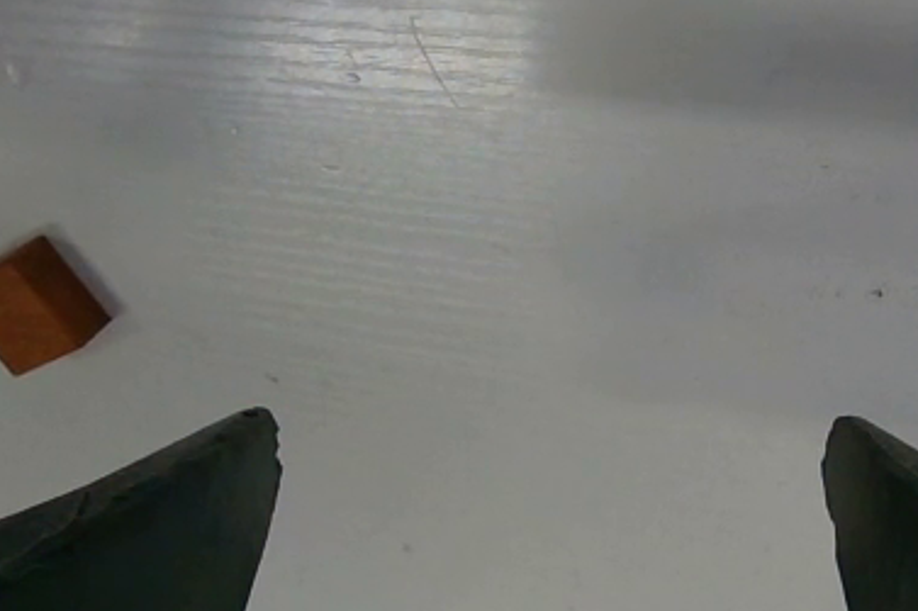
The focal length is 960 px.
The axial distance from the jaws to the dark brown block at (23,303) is 8 cm.
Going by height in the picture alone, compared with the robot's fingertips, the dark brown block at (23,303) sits higher.
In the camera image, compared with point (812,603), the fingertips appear higher.
